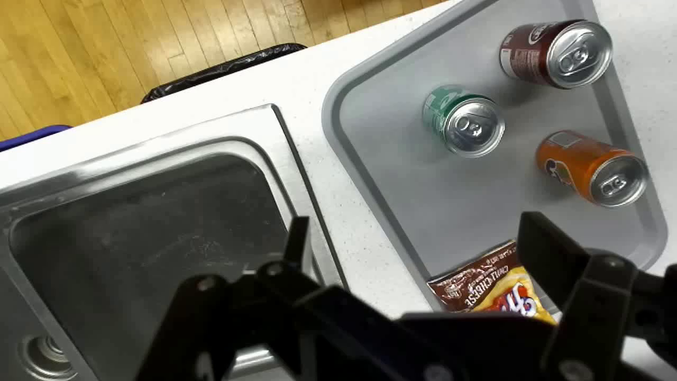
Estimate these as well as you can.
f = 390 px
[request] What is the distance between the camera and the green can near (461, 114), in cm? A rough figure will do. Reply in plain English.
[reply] The distance between the lens and the green can near (461, 114) is 34 cm.
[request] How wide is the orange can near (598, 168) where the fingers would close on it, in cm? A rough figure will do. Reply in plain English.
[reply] The estimated width of the orange can near (598, 168) is 6 cm.
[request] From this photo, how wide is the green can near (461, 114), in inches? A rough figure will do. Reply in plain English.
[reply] To grasp the green can near (461, 114), the gripper must open about 2 in.
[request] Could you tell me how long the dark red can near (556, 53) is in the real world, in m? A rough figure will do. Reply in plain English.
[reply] The span of the dark red can near (556, 53) along its longest direction is 0.11 m.
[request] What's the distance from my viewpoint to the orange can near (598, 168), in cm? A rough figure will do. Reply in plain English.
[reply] The depth of the orange can near (598, 168) is 36 cm.
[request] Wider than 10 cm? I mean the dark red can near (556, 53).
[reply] no
